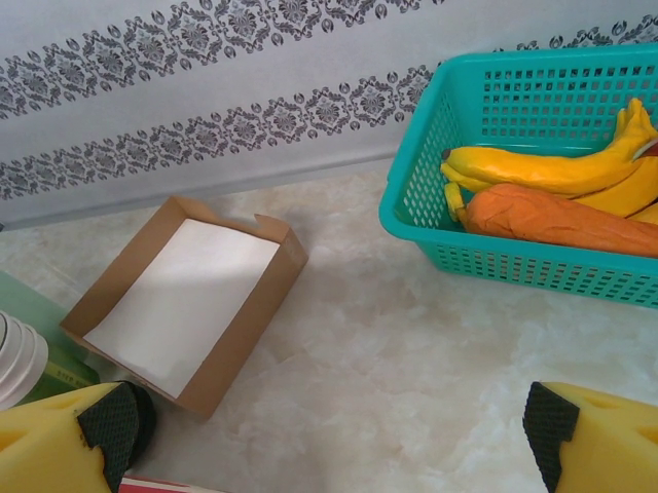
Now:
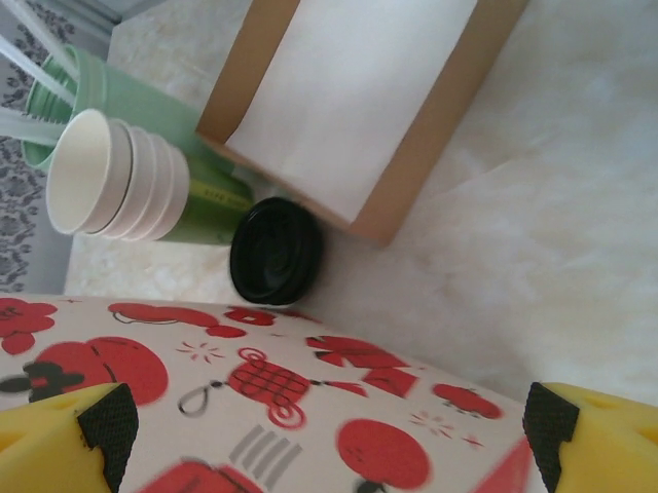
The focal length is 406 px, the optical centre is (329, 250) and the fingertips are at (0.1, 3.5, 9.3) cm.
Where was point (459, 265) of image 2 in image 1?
[257, 431]
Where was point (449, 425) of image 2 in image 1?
out of view
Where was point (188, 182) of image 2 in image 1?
[45, 363]
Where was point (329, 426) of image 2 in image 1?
out of view
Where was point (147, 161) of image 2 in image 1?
[16, 342]
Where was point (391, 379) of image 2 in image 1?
out of view
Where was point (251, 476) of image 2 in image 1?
out of view
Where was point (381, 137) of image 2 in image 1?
[209, 338]
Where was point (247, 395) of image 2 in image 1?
out of view
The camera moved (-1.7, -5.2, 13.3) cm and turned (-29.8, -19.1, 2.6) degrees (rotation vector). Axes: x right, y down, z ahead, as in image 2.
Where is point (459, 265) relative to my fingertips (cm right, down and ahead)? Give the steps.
In image 1: (257, 431)
Lens distortion: small
Without the rotation = (257, 431) rotated by (29.8, 19.1, -2.6) degrees = (400, 207)
Disparity in x = 400 − 459 = -59 px
Pixels from centre = 400 − 329 = 71 px
Depth = (focal length × move right − pixels from centre × move ahead) / disparity = (406 × (-1.7) − 71 × 13.3) / (-59) = (-690.2 − 944.3) / (-59) = -1634.5 / (-59) = 27.7 cm
Right of the camera = (x − centre x) × depth / focal length = (459 − 329) × 27.7 / 406 = 8.9 cm
Down from the camera = (y − centre y) × depth / focal length = (265 − 250) × 27.7 / 406 = 1.0 cm
From the fingertips = (right, down, depth) − fingertips = (8.9, 1.0, 27.7) − (0.1, 3.5, 9.3) = (8.8, -2.5, 18.4) cm
Between the fingers? no
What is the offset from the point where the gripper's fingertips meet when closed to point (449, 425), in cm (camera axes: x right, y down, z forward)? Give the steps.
In image 1: out of view, so can't triangulate
Depth by eye ≈ 19.5 cm
Right of the camera = (x − centre x) × depth / focal length = (449 − 329) × 19.5 / 406 = 5.8 cm
Down from the camera = (y − centre y) × depth / focal length = (425 − 250) × 19.5 / 406 = 8.4 cm
From the fingertips = (right, down, depth) − fingertips = (5.8, 8.4, 19.5) − (0.1, 3.5, 9.3) = (5.7, 4.9, 10.2) cm
Between the fingers? no
